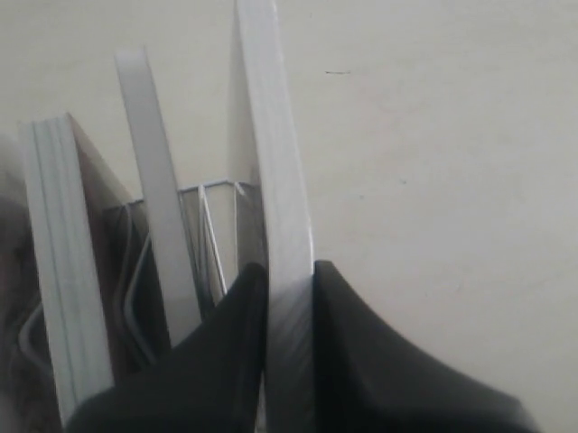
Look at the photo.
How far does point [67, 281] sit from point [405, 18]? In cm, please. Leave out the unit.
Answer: 39.3
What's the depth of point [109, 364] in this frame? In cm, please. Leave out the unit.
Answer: 13.5
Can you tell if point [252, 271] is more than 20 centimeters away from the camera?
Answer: No.
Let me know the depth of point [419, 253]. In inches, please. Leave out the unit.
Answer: 14.4
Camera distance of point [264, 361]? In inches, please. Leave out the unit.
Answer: 4.0
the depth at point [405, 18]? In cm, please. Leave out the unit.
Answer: 42.8
